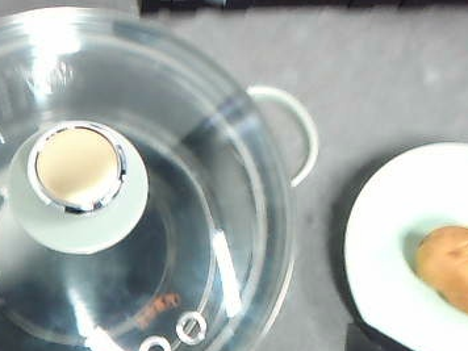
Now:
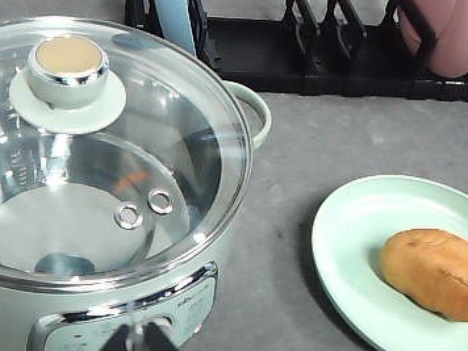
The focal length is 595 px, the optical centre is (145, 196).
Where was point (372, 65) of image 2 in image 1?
out of view
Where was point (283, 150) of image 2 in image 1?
[320, 99]
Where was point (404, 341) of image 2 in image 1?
[429, 345]
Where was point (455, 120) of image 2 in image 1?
out of view
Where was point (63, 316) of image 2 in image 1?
out of view
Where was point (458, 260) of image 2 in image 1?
out of view
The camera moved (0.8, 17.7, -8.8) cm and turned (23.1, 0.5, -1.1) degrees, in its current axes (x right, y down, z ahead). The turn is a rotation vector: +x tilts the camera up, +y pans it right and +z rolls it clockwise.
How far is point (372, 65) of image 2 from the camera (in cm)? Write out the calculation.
Match in image 1: out of view, so can't triangulate
Estimated depth ≈ 70.1 cm
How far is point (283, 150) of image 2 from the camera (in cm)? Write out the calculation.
Match in image 1: (320, 99)
Lens distortion: small
Without the rotation = (320, 99) rotated by (-23.1, -0.5, 1.1) degrees = (317, 346)
Disparity in y = 346 − 150 = 196 px
Pixels from centre = 346 − 196 = 150 px
Depth = (focal length × move down − pixels from centre × move ahead) ÷ disparity = (595 × 17.7 − 150 × (-8.8)) ÷ 196 = (10531.5 − (-1320)) ÷ 196 = 11851.5 ÷ 196 = 60.5 cm
